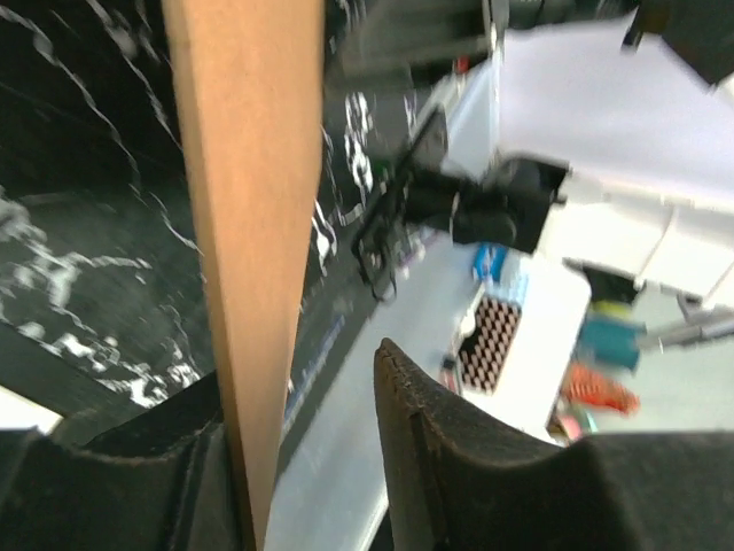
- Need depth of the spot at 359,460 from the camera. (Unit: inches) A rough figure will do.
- about 26 inches
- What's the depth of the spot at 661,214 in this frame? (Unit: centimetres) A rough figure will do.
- about 41 centimetres
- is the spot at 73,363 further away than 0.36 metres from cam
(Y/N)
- N
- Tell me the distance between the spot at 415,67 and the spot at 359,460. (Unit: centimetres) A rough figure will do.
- about 50 centimetres
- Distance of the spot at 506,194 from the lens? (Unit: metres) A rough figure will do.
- about 0.44 metres
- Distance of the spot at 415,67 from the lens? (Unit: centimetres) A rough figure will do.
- about 35 centimetres
